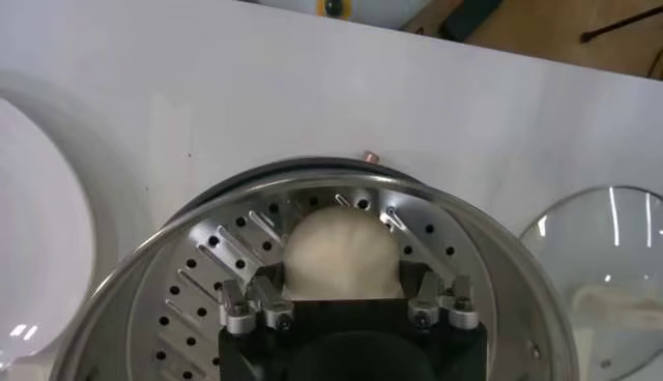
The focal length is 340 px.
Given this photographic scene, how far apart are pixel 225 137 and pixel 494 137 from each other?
267mm

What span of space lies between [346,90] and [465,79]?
0.388 feet

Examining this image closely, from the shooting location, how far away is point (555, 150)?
35.8 cm

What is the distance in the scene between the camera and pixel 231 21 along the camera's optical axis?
301mm

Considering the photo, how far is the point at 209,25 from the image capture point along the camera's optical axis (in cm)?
29.9

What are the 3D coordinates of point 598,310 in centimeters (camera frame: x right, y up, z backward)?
(31.3, -13.4, -40.0)

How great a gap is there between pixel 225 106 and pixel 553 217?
364 millimetres

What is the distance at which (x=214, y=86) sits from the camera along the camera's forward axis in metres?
0.308

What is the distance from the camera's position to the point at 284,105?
0.319 meters

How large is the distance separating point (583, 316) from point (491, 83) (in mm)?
300

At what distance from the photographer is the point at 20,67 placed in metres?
0.285

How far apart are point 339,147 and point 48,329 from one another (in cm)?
31.6

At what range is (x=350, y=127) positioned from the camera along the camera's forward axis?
1.081 feet

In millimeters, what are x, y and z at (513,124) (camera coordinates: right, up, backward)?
(183, 74, -346)

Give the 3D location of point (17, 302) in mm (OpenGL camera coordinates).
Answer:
(-284, -95, -303)

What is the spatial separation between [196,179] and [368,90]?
183 millimetres

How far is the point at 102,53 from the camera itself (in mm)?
292

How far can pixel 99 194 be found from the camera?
12.28 inches
